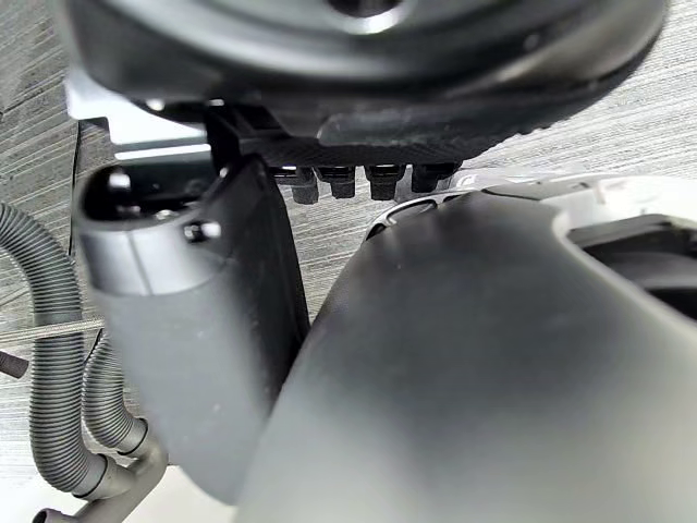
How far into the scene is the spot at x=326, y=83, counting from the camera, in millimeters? 44 mm
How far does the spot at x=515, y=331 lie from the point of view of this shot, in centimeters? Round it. 6 cm
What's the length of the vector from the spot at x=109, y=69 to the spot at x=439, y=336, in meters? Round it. 0.07 m
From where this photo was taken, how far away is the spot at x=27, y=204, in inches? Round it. 33 in
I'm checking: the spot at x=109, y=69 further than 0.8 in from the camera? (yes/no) Yes
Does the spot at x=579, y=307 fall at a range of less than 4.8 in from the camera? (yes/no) Yes
